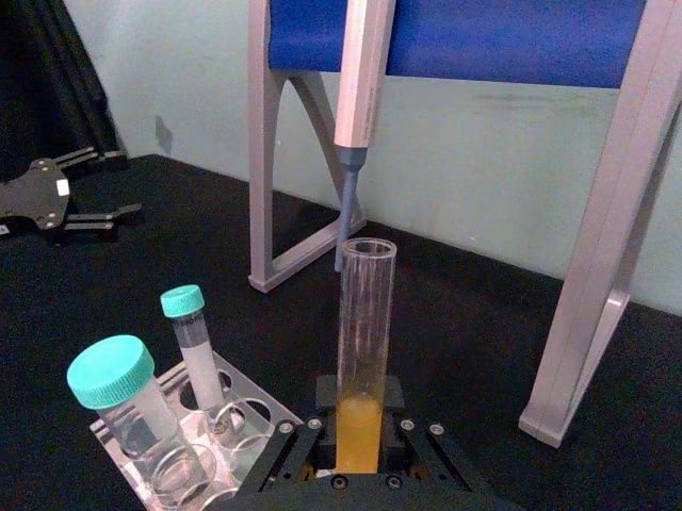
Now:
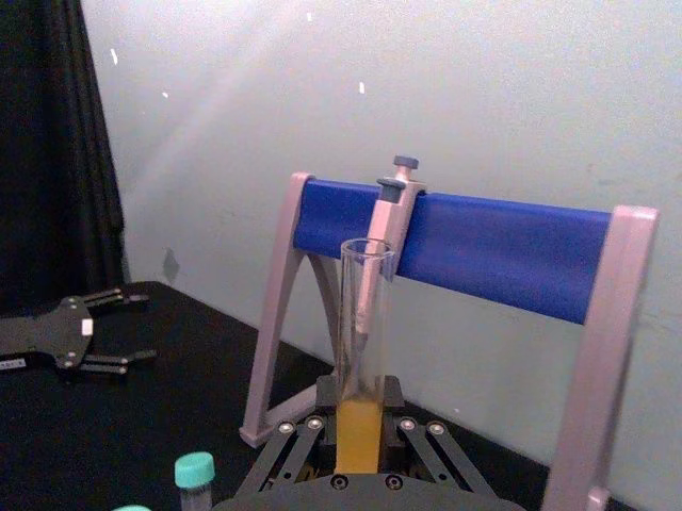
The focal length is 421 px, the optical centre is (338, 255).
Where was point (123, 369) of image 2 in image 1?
[108, 225]
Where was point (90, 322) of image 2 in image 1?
[65, 182]
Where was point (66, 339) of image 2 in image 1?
[43, 200]
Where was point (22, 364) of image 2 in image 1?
[5, 231]
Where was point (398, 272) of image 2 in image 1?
[389, 72]
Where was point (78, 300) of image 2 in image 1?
[49, 162]
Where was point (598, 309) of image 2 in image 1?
[643, 61]
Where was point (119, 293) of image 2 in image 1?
[93, 151]
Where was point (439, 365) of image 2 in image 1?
[451, 194]
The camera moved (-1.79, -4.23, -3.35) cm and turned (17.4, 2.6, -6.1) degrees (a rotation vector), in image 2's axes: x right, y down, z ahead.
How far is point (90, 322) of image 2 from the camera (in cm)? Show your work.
Same point in image 1: (65, 182)
Lens distortion: small
With the camera's turn undone = (65, 182) rotated by (-17.4, -2.6, 6.1) degrees = (45, 280)
Disparity in x = 45 − 90 = -45 px
Pixels from centre = 45 − 338 = -293 px
Depth = (focal length × move right − pixels from centre × move ahead) / disparity = (421 × (-1.79) − (-293) × (-3.35)) / (-45) = (-753.59 − 981.55) / (-45) = -1735.14 / (-45) = 38.6 cm
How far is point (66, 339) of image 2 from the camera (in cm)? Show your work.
Same point in image 1: (43, 200)
Lens distortion: small
With the camera's turn undone = (43, 200) rotated by (-17.4, -2.6, 6.1) degrees = (16, 296)
Disparity in x = 16 − 66 = -50 px
Pixels from centre = 16 − 338 = -322 px
Depth = (focal length × move right − pixels from centre × move ahead) / disparity = (421 × (-1.79) − (-322) × (-3.35)) / (-50) = (-753.59 − 1078.7) / (-50) = -1832.29 / (-50) = 36.6 cm
